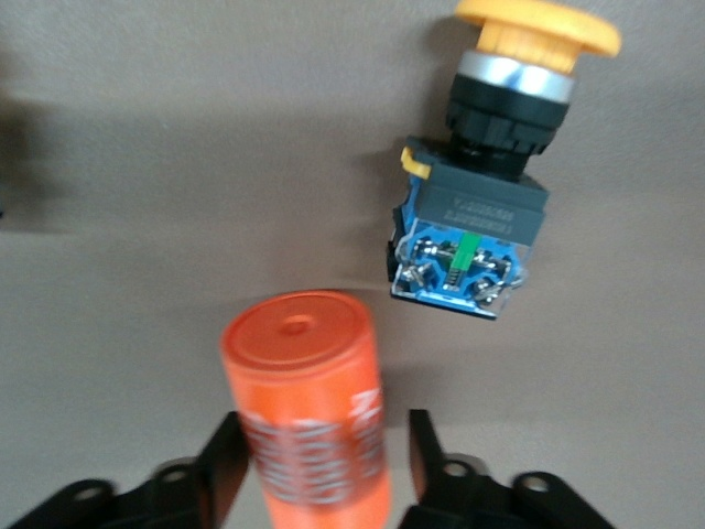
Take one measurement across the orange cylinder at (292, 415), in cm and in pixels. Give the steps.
Actual size ≈ 4.0 cm
Endpoints: (243, 422), (381, 405)
Size in the image = sqrt((381 - 243)^2 + (422 - 405)^2) = 139 px
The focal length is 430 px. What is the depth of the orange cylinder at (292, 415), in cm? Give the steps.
Depth = focal length * actual size / size in the image = 430 * 4.0 / 139 = 12.4 cm
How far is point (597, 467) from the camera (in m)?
0.19
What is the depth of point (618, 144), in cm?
13.0
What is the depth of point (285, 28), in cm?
11.7
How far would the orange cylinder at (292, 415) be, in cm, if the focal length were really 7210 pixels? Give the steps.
Depth = focal length * actual size / size in the image = 7210 * 4.0 / 139 = 207.5 cm
